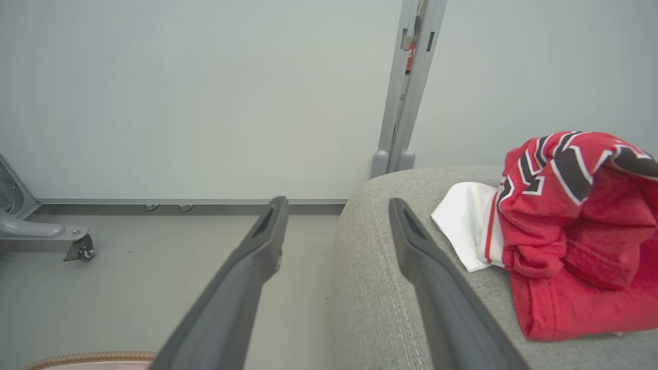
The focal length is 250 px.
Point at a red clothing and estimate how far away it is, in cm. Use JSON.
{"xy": [577, 198], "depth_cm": 16.3}
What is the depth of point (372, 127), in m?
0.614
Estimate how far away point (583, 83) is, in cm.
55.9
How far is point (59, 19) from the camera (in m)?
0.442
